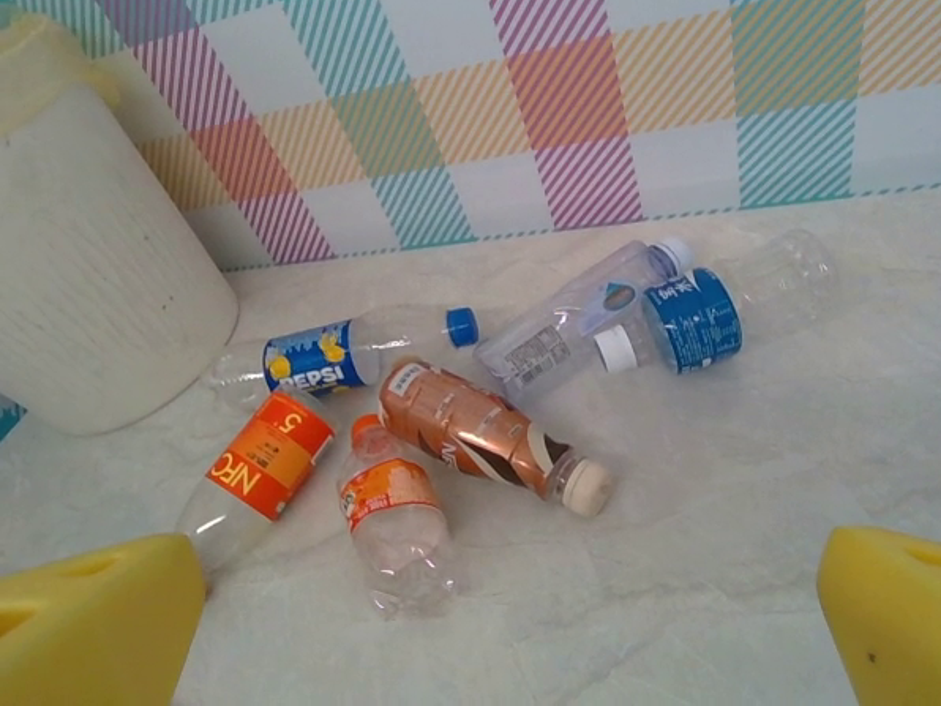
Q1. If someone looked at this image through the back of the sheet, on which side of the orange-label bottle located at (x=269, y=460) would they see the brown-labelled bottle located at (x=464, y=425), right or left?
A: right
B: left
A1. B

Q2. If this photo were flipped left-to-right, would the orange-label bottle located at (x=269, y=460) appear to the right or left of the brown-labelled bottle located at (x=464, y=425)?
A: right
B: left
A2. A

